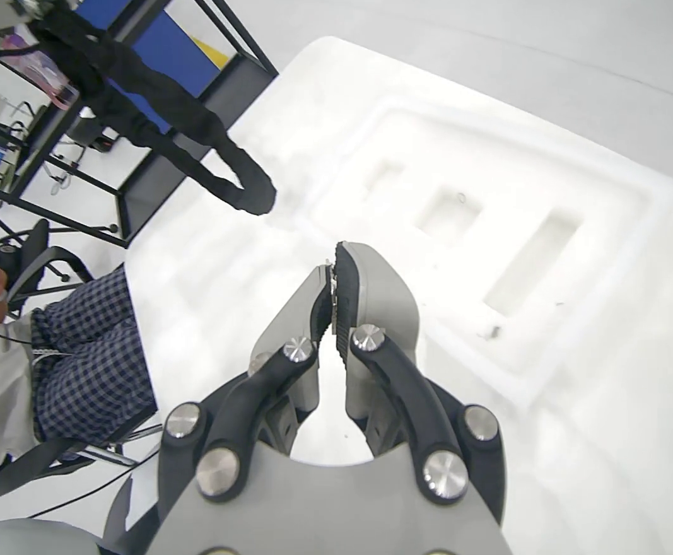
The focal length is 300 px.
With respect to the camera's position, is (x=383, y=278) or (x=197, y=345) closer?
(x=383, y=278)

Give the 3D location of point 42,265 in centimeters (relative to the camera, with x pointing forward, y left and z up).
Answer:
(77.8, 79.4, 3.2)

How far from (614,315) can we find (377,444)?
25.1 centimetres

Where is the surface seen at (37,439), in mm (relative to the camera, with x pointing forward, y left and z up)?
(626, 655, -357)

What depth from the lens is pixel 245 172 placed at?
0.312 meters

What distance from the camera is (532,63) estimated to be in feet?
3.192

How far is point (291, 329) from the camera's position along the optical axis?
94 millimetres

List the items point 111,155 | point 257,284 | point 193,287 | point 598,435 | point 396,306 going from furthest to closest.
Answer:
point 111,155, point 193,287, point 257,284, point 598,435, point 396,306

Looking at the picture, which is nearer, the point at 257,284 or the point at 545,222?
the point at 545,222

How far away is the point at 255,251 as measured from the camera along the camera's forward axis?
43.8 cm

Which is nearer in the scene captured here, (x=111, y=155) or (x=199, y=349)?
(x=199, y=349)

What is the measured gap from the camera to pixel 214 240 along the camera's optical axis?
1.611 feet

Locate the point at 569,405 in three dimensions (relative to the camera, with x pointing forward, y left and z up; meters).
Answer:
(0.222, -0.180, -0.100)

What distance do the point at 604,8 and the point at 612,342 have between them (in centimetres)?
142.8

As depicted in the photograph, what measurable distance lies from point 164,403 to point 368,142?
0.451 m

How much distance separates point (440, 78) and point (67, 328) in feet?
3.053

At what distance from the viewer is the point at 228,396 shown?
7.4 centimetres

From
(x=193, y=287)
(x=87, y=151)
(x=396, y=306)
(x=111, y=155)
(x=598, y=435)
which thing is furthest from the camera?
(x=87, y=151)

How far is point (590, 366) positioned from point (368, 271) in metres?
0.240

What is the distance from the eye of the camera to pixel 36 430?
622 mm

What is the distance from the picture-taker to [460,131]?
0.295 meters

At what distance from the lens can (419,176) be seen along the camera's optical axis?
0.308 meters

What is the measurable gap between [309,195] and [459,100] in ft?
0.724
